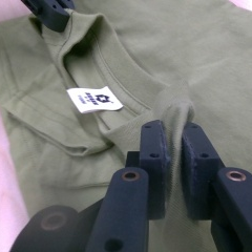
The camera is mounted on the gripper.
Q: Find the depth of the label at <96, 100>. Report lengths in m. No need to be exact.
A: Maybe 0.17m.
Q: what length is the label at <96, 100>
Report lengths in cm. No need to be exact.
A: Maybe 3cm.
